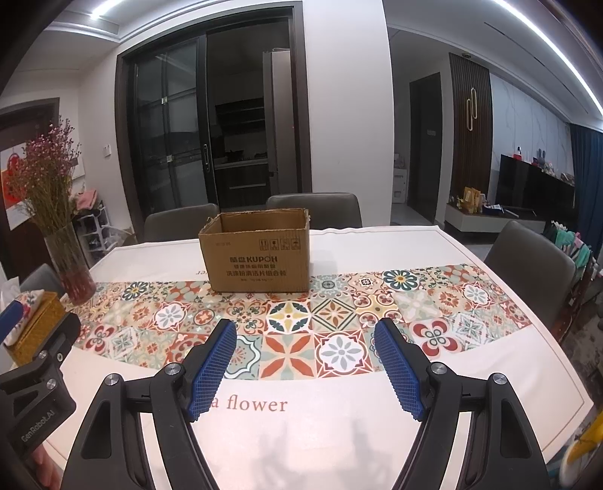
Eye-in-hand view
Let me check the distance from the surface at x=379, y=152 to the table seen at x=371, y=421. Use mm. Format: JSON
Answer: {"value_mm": 1589}
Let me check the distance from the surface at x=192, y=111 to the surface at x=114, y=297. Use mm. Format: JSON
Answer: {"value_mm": 1490}
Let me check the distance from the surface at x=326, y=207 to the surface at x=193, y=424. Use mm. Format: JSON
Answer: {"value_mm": 812}
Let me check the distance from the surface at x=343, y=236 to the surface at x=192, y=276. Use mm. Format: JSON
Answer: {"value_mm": 499}
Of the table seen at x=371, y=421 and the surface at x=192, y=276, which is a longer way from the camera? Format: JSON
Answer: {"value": "surface at x=192, y=276"}
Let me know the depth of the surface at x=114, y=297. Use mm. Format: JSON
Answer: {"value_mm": 508}
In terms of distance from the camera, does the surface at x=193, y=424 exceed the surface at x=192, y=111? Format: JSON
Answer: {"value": false}
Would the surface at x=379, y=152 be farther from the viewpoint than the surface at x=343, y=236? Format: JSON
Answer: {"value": true}
